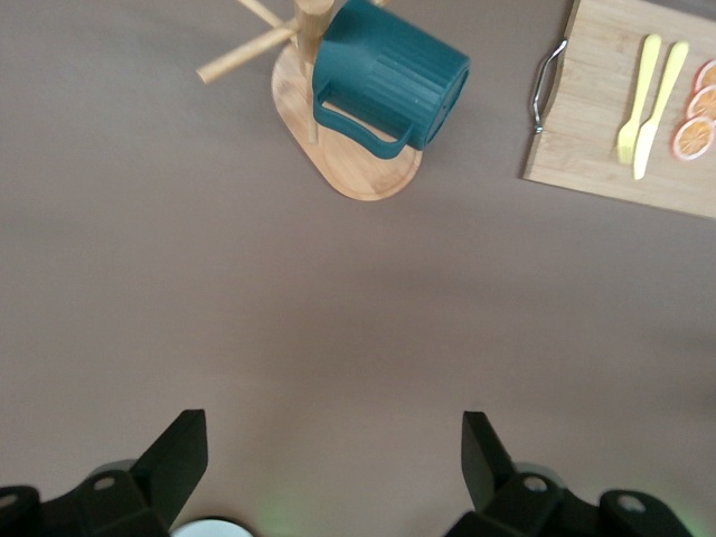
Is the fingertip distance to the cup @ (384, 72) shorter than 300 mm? Yep
